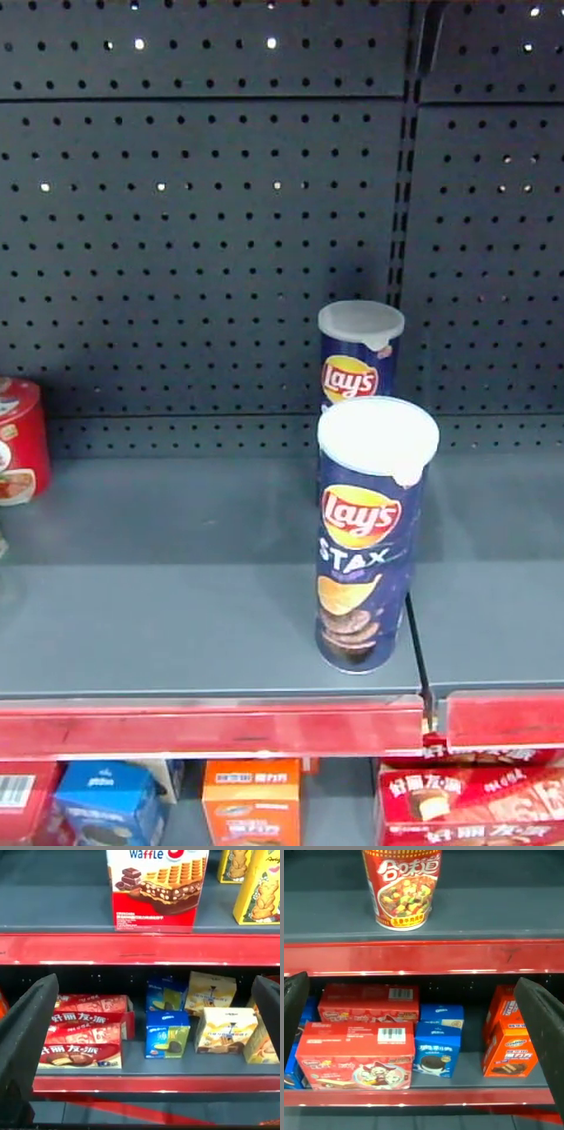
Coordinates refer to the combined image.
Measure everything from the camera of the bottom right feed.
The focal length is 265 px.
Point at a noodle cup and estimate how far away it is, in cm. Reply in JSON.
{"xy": [403, 886], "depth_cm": 28.2}
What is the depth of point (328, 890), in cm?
40.9
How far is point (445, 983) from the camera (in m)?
0.77
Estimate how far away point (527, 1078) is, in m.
0.64
